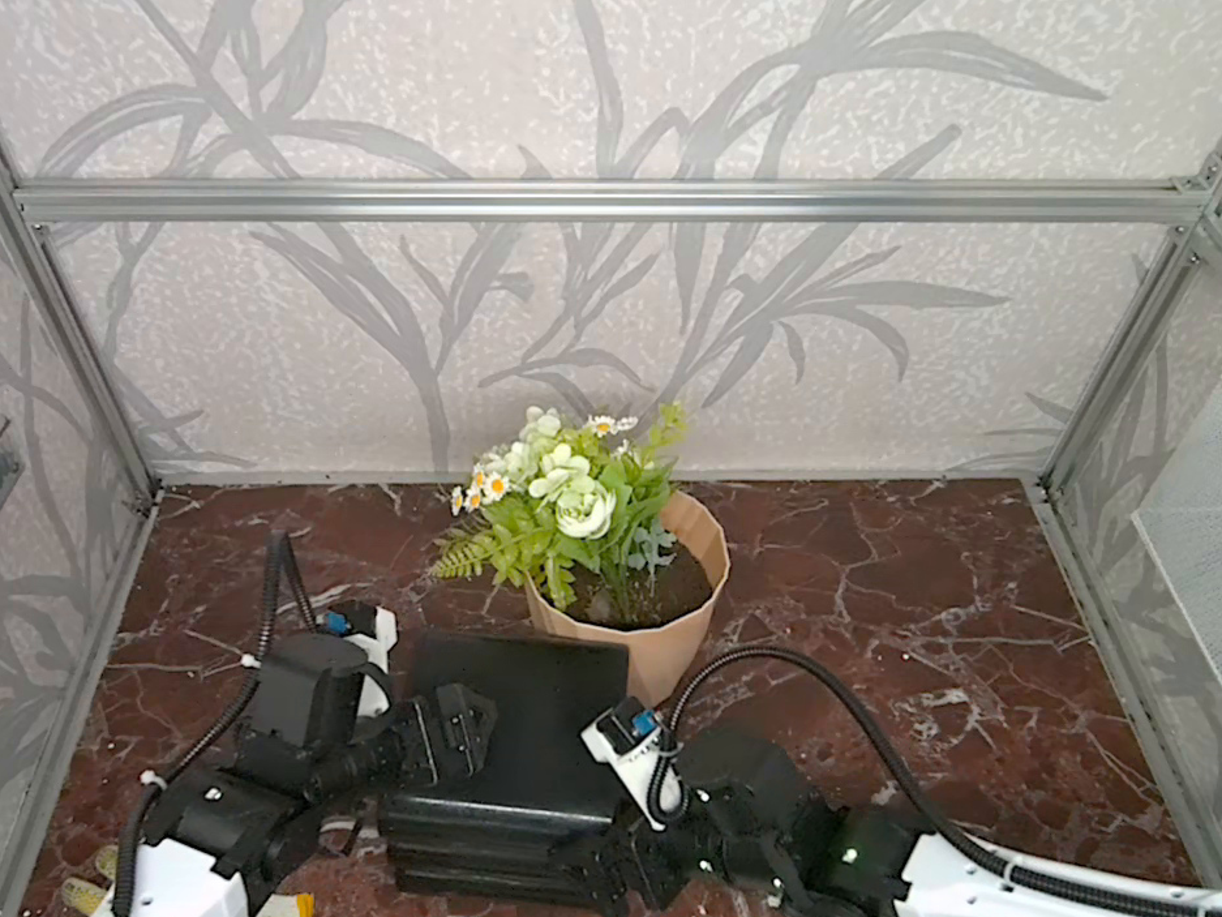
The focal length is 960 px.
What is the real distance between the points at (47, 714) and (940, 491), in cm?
109.3
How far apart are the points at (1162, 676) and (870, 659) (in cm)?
33.6
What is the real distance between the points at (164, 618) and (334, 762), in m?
0.541
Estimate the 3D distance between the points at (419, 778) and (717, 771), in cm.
22.3
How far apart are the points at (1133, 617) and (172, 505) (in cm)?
117.6
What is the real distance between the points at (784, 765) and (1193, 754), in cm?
68.9
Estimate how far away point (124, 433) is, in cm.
118.7
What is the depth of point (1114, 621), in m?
1.148
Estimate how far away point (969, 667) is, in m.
1.055
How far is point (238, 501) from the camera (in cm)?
121.5
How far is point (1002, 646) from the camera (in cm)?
107.1
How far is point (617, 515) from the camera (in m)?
0.798
